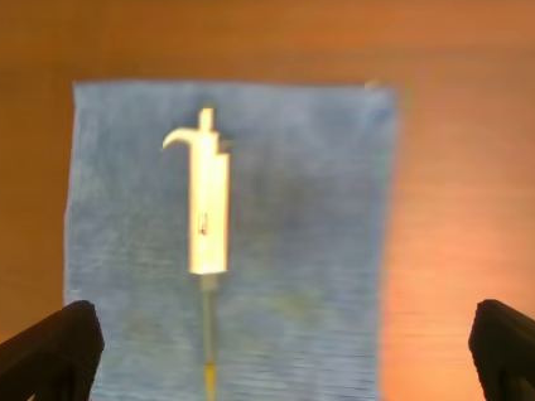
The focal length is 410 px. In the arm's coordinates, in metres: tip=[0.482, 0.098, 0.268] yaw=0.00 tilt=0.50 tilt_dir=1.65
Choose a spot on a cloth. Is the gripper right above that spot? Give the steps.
Cloth: pixel (309, 199)
Where the gripper would land: (307, 224)
Gap right in the image ≈ 0.002 m
Gap up in the image ≈ 0.022 m
Image right, in the arm's axes = (cos(yaw), sin(yaw)) = (cos(0.00), sin(0.00)) = (1.000, 0.000)
Image up, in the arm's axes = (-sin(yaw), cos(yaw)) = (0.000, 1.000)
Move = gap right × image right + gap up × image up = 0.002 × (1.000, 0.000) + 0.022 × (0.000, 1.000) = (0.002, 0.022) m
Target = tip + move = (0.482, 0.098) + (0.002, 0.022) = (0.484, 0.120) m
Distance to move = √(0.002² + 0.022²) = 0.022 m
Lined up (within 0.02 m)? 0.022 ≥ 0.02, so no
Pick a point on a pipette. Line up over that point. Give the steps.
Pipette: pixel (208, 206)
Where the gripper would land: (307, 224)
Gap right in the image ≈ -0.083 m
Gap up in the image ≈ 0.016 m
Image right, in the arm's axes = (cos(yaw), sin(yaw)) = (cos(0.00), sin(0.00)) = (1.000, 0.000)
Image up, in the arm's axes = (-sin(yaw), cos(yaw)) = (0.000, 1.000)
Move = gap right × image right + gap up × image up = -0.083 × (1.000, 0.000) + 0.016 × (0.000, 1.000) = (-0.083, 0.016) m
Target = tip + move = (0.482, 0.098) + (-0.083, 0.016) = (0.399, 0.114) m
Distance to move = √((-0.083)² + 0.016²) = 0.085 m
Lined up before the move (within 0.02 m)? 0.085 ≥ 0.02, so no
